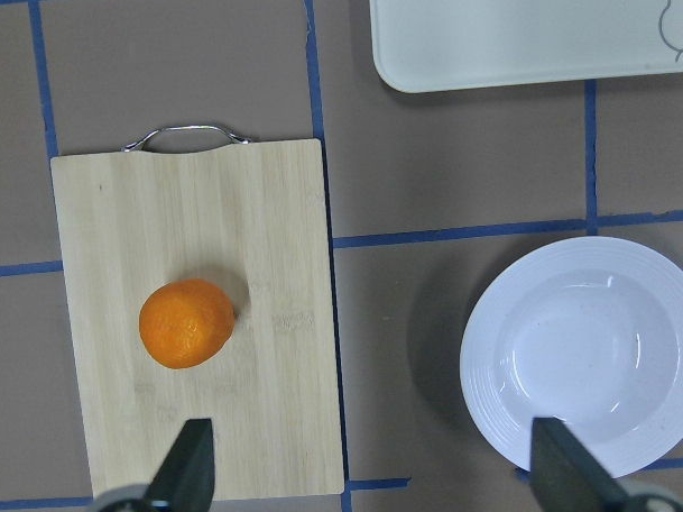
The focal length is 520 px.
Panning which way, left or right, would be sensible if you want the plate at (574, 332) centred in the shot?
right

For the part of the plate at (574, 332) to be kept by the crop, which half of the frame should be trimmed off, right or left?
left

